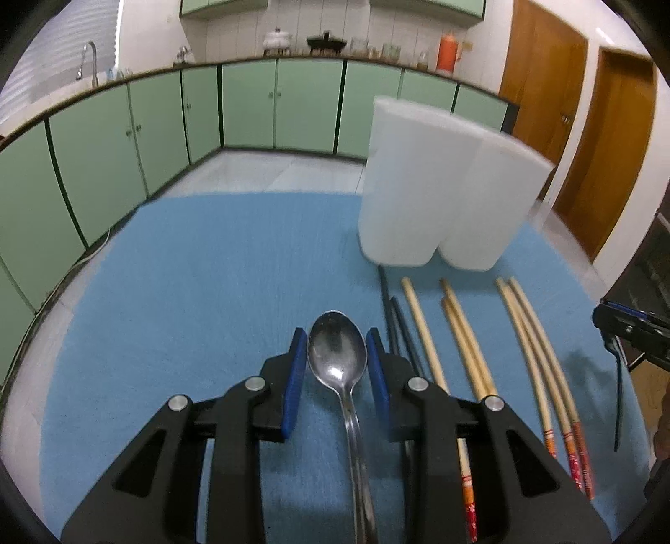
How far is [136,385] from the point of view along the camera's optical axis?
11.4 cm

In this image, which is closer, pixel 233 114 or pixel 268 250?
pixel 268 250

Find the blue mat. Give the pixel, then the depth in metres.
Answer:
(209, 272), 0.187 metres

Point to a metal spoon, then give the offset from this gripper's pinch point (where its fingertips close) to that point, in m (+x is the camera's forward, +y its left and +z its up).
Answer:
(337, 356), offset (-0.009, 0.000, -0.005)

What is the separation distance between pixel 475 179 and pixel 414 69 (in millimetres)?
1625

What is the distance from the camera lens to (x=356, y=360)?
0.12 meters

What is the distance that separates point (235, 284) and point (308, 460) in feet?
0.43

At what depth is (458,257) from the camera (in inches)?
8.62

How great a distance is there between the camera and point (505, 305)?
19.4 cm

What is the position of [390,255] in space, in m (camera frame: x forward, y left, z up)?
(0.208, -0.043, 0.017)

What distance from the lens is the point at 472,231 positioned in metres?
0.20

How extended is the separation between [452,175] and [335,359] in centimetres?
13.4

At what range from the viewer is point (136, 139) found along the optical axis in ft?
2.89

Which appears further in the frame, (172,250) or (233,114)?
(233,114)

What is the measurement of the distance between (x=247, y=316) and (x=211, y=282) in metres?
0.05

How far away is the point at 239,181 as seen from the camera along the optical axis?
4.536 ft

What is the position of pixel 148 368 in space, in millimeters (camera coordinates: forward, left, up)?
(123, 120, -59)

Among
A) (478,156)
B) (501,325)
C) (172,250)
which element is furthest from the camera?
(172,250)

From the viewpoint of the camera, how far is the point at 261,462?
0.10 meters
